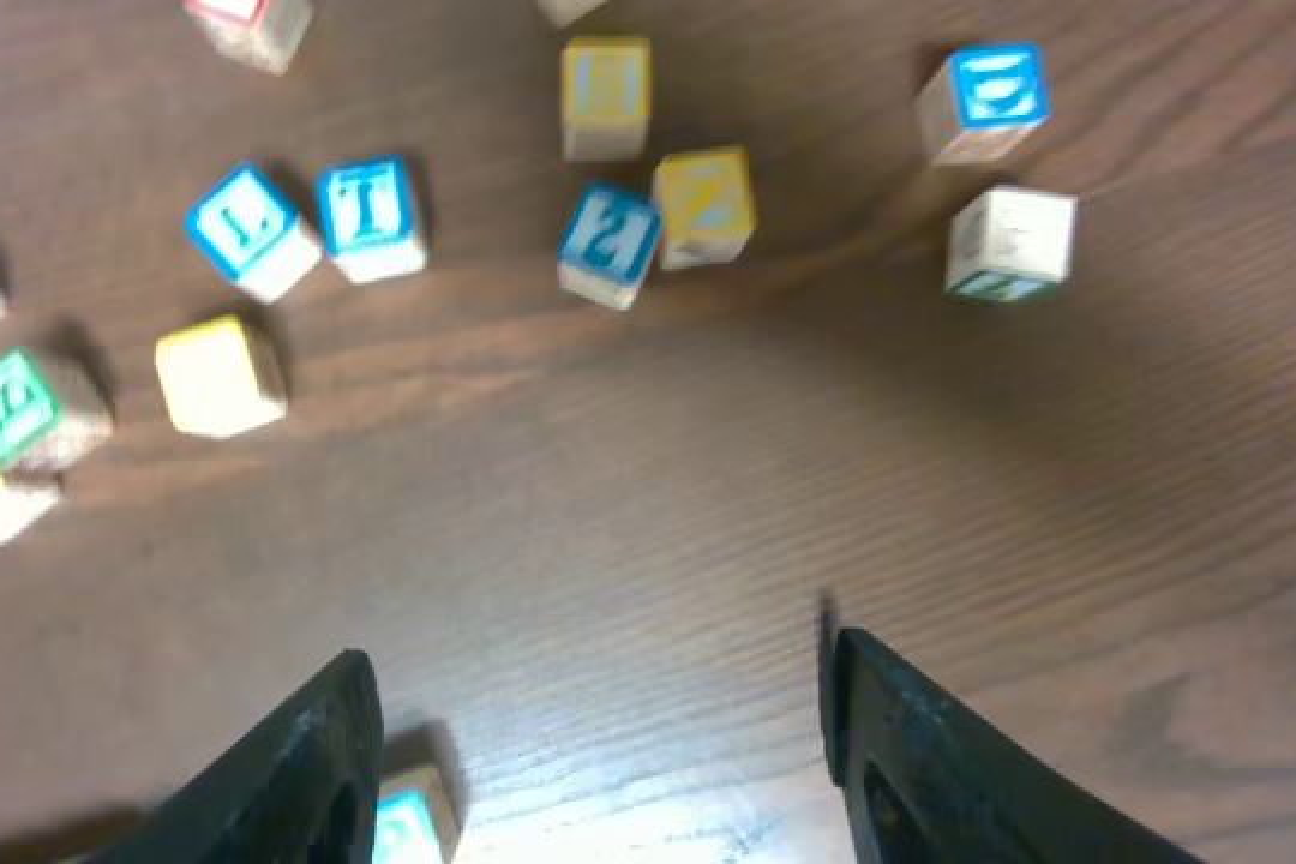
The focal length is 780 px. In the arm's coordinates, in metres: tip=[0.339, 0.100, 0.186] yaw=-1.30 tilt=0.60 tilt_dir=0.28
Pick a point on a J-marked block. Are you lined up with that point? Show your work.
J-marked block: at (1014, 229)
Where the gripper would land if lowered vertically: (594, 614)
Error right in the image ≈ 0.147 m
Error up in the image ≈ 0.136 m
Image right, in the arm's axes = (cos(yaw), sin(yaw)) = (cos(-1.30), sin(-1.30)) = (0.267, -0.964)
Image up, in the arm's axes = (-sin(yaw), cos(yaw)) = (0.964, 0.267)
Move = error right * image right + error up * image up = 0.147 * (0.267, -0.964) + 0.136 * (0.964, 0.267) = (0.170, -0.105) m
New position = tip + move = (0.339, 0.100) + (0.170, -0.105) = (0.509, -0.005) m
Distance to move = sqrt(0.170^2 + (-0.105)^2) = 0.200 m
Lined up (within 0.02 m)? 0.200 >= 0.02, so no
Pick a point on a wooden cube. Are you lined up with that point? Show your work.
Wooden cube: at (608, 63)
Where the gripper would land if lowered vertically: (594, 614)
Error right in the image ≈ 0.004 m
Error up in the image ≈ 0.196 m
Image right, in the arm's axes = (cos(yaw), sin(yaw)) = (cos(-1.30), sin(-1.30)) = (0.267, -0.964)
Image up, in the arm's axes = (-sin(yaw), cos(yaw)) = (0.964, 0.267)
Move = error right * image right + error up * image up = 0.004 * (0.267, -0.964) + 0.196 * (0.964, 0.267) = (0.190, 0.048) m
New position = tip + move = (0.339, 0.100) + (0.190, 0.048) = (0.529, 0.148) m
Distance to move = sqrt(0.190^2 + 0.048^2) = 0.196 m
Lined up (within 0.02 m)? 0.196 >= 0.02, so no
